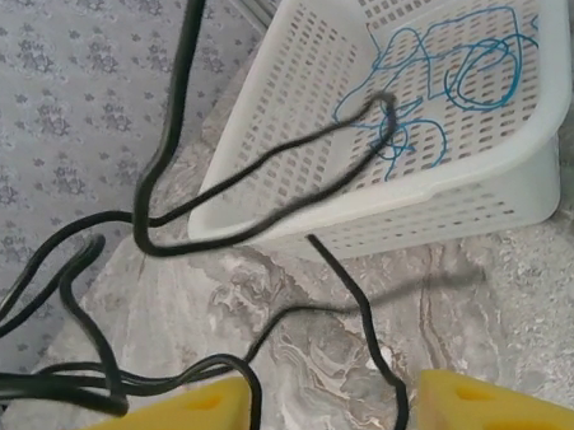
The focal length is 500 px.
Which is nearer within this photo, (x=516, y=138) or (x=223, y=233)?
(x=516, y=138)

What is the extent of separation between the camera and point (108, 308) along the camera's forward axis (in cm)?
64.4

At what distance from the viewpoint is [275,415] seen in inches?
13.89

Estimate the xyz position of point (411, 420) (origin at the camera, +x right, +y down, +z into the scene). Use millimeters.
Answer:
(71, 118, 279)

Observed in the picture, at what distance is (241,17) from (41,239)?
18.77 inches

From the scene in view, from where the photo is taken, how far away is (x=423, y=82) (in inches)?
17.08

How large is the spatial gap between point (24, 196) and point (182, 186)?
220mm

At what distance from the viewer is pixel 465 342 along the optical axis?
0.281 meters

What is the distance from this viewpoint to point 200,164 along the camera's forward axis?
69.6cm

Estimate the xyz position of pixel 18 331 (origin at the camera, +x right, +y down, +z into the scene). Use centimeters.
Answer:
(-38.0, 16.5, 74.0)

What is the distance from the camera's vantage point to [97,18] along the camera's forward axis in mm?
734

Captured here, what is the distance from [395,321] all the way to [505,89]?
191mm

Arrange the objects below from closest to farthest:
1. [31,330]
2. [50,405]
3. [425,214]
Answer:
[425,214] < [50,405] < [31,330]

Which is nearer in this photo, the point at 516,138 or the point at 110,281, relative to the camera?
the point at 516,138

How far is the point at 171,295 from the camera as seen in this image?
21.69 inches

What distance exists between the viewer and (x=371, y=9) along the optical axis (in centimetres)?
51.1

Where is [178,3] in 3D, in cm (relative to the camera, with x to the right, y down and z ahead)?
(-16.9, -33.5, 79.4)

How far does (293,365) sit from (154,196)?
451mm

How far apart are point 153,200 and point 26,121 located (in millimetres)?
196

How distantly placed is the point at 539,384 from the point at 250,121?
287 mm

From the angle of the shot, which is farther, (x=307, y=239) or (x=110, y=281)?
(x=110, y=281)

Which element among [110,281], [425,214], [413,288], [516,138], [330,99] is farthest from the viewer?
[110,281]

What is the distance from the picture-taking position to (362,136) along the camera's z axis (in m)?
0.454
